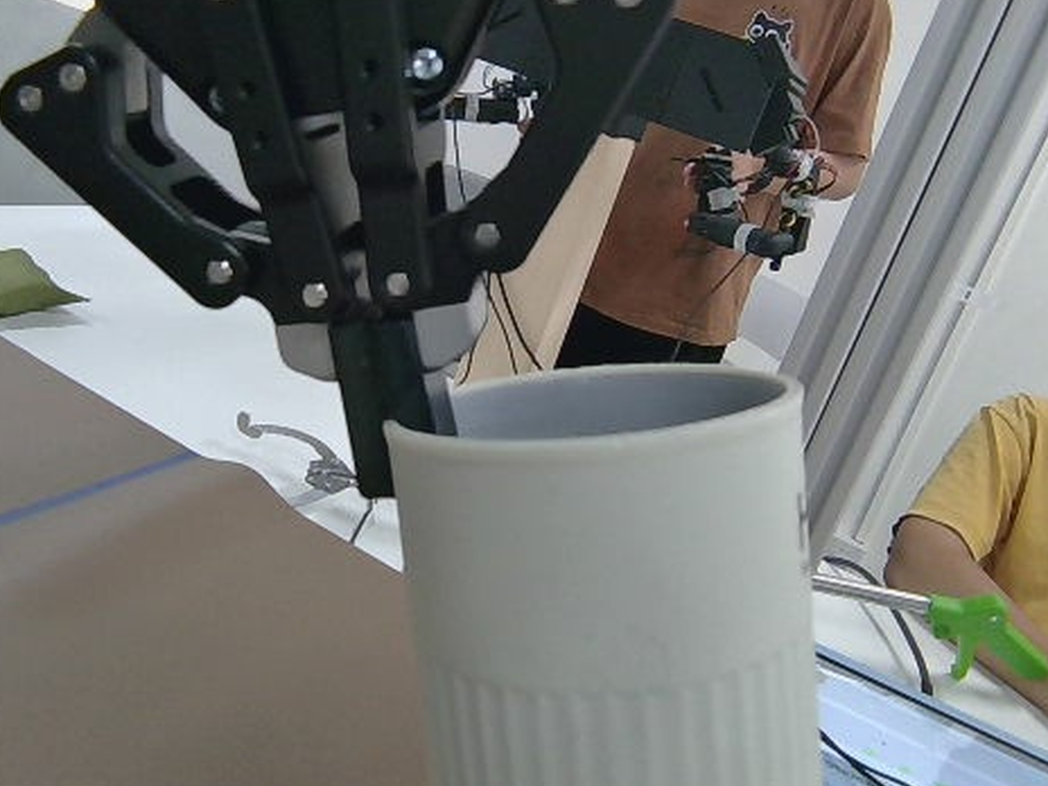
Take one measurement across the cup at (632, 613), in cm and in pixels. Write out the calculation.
Actual size ≈ 7.1 cm
Endpoints: (413, 626), (810, 604)
Size in pixels = sqrt((810 - 413)^2 + (626 - 604)^2) = 398 px
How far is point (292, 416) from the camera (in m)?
1.172
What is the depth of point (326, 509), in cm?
99.1
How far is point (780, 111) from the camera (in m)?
1.188
